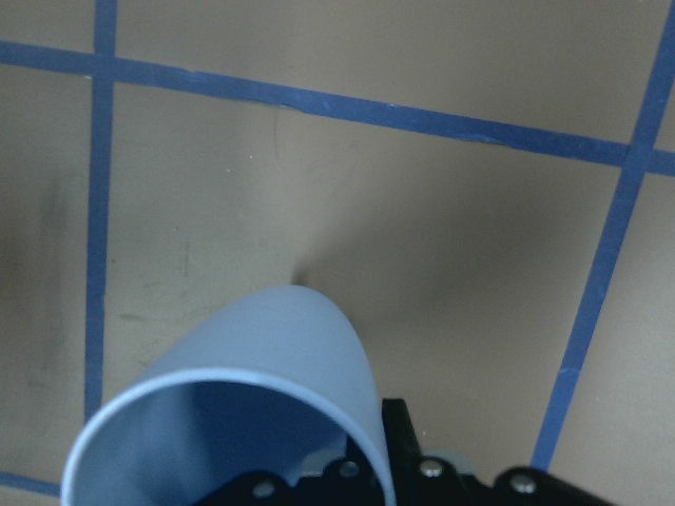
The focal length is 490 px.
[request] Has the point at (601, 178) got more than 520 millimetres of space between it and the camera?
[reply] No
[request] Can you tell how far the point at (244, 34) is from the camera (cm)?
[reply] 20.8
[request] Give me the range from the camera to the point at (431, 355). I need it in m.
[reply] 0.238
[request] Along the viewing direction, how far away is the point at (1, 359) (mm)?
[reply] 261
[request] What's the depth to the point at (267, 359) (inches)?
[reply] 4.8
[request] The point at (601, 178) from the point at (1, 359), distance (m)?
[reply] 0.311
